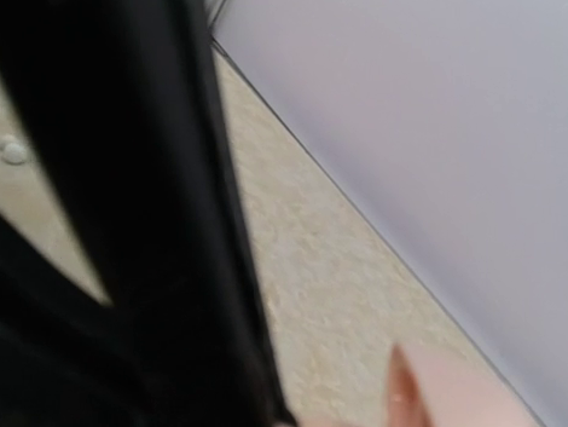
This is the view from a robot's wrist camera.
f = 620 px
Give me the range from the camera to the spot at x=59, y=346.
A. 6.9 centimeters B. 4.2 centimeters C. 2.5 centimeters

A

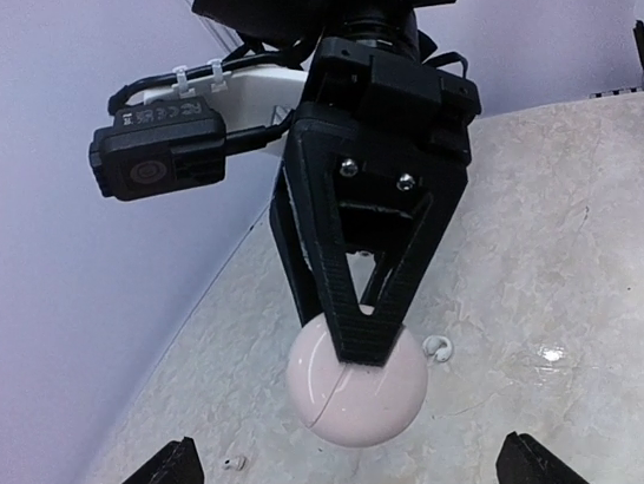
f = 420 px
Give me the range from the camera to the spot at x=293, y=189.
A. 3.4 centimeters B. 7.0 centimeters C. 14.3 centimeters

C

